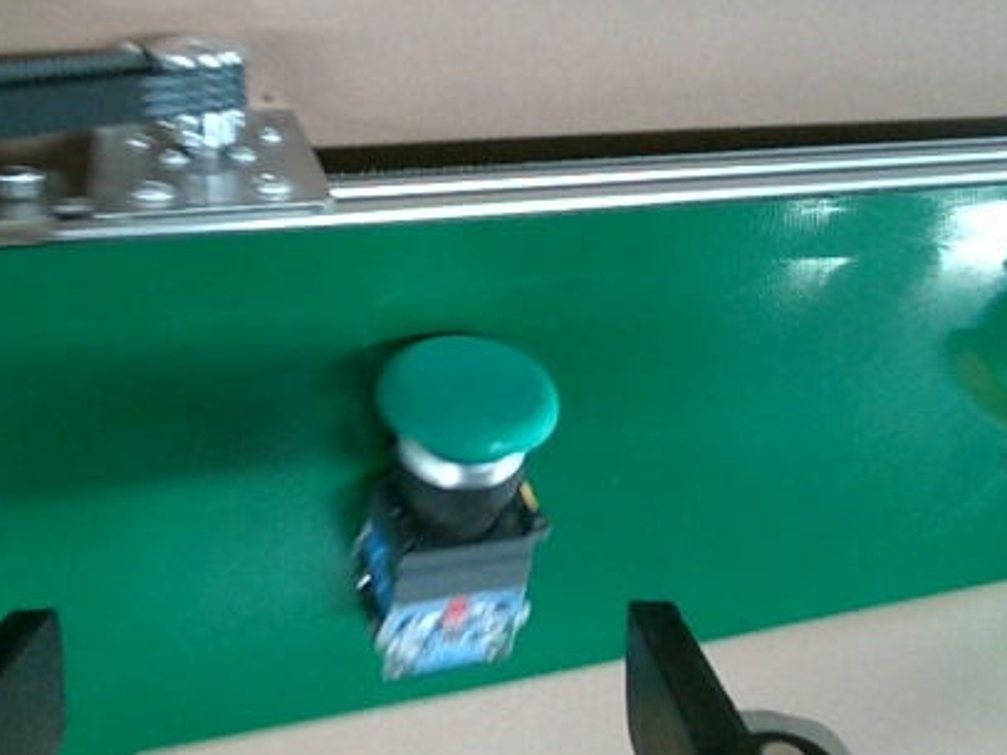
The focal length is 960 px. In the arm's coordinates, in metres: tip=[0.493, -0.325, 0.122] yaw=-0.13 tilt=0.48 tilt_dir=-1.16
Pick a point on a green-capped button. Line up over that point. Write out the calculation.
Green-capped button: at (466, 397)
Spot straight below the gripper: (293, 417)
Offset right in the picture ≈ 0.038 m
Offset up in the picture ≈ 0.006 m
Picture right, in the arm's axes = (cos(yaw), sin(yaw)) = (cos(-0.13), sin(-0.13)) = (0.992, -0.130)
Picture up, in the arm's axes = (-sin(yaw), cos(yaw)) = (0.130, 0.992)
Move = offset right · picture right + offset up · picture up = 0.038 · (0.992, -0.130) + 0.006 · (0.130, 0.992) = (0.038, 0.001) m
Goal = tip + move = (0.493, -0.325) + (0.038, 0.001) = (0.531, -0.324) m
Length of the move = √(0.038² + 0.001²) = 0.038 m
Already lined up (within 0.02 m)? 0.038 ≥ 0.02, so no
